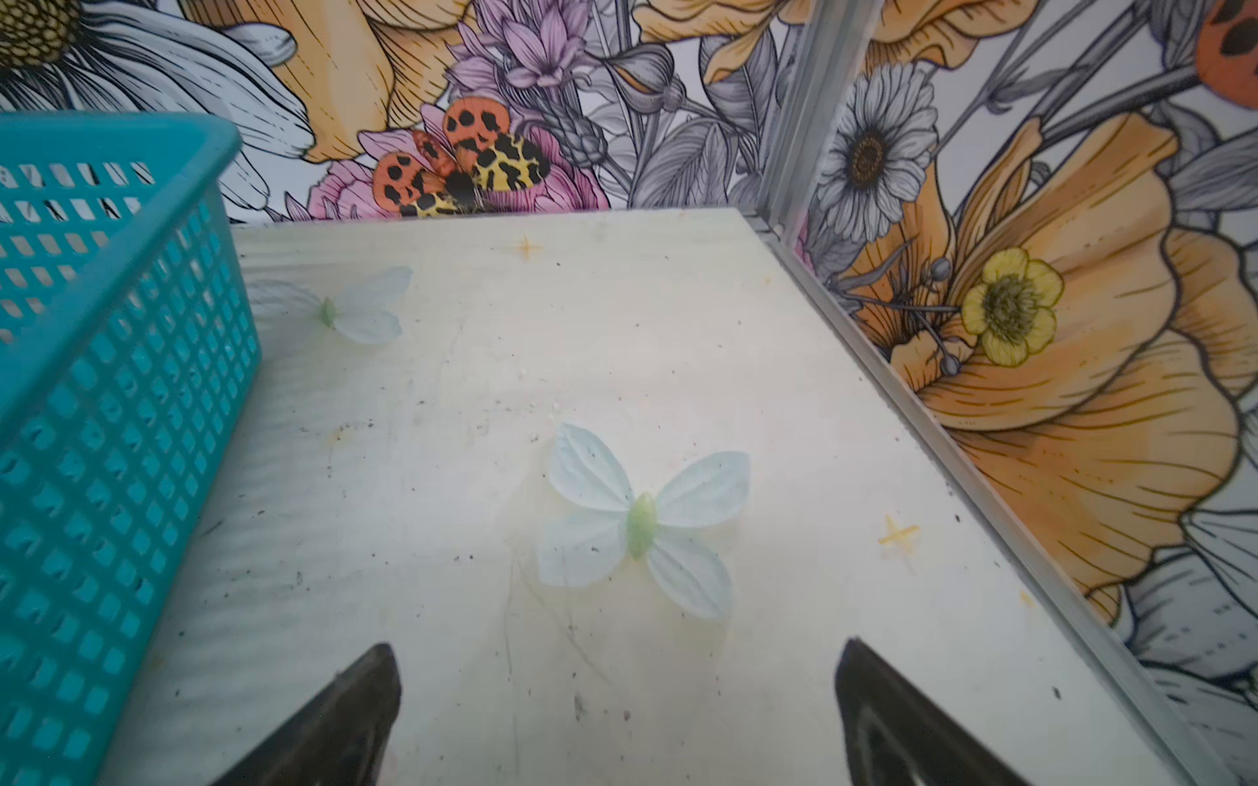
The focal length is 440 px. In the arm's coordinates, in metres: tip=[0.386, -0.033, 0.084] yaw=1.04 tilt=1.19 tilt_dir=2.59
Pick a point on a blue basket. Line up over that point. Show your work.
Blue basket: pixel (128, 336)
Where the gripper would land: (602, 732)
Offset right in the image: about -0.163 m
Offset up in the image: about 0.093 m
Image right, in the arm's axes = (cos(yaw), sin(yaw)) = (cos(1.04), sin(1.04)) = (0.506, 0.862)
Image up, in the arm's axes = (-sin(yaw), cos(yaw)) = (-0.862, 0.506)
Move = offset right * image right + offset up * image up = -0.163 * (0.506, 0.862) + 0.093 * (-0.862, 0.506) = (-0.163, -0.093) m
Goal = tip + move = (0.386, -0.033) + (-0.163, -0.093) = (0.223, -0.126) m
Distance to move = sqrt((-0.163)^2 + (-0.093)^2) = 0.188 m
Lined up before moving (within 0.02 m)? 0.188 >= 0.02, so no
